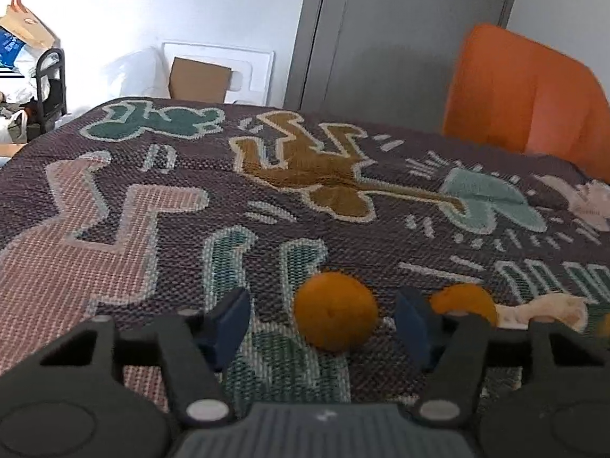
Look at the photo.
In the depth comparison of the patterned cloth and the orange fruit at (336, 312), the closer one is the orange fruit.
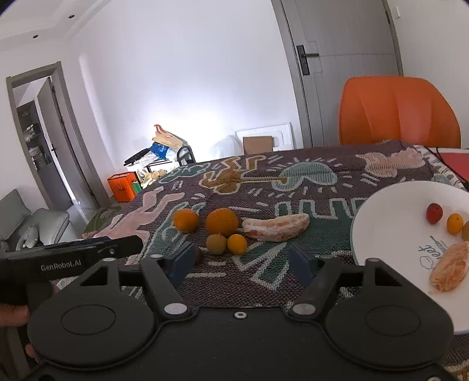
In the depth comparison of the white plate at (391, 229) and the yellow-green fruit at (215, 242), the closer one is the white plate.
